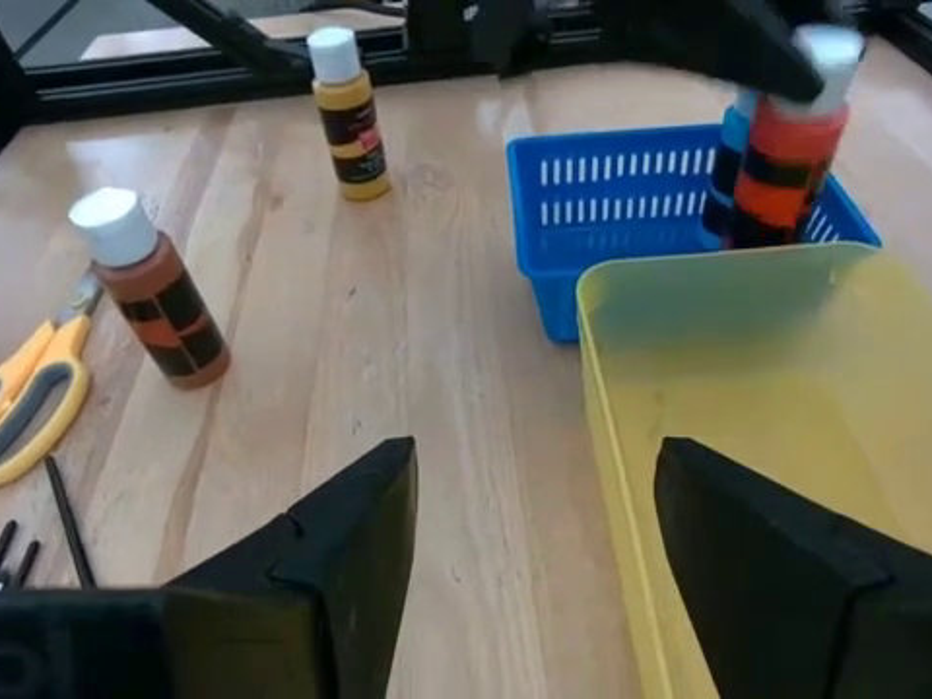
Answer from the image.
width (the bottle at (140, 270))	3cm
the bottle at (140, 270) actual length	10cm
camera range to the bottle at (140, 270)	26cm
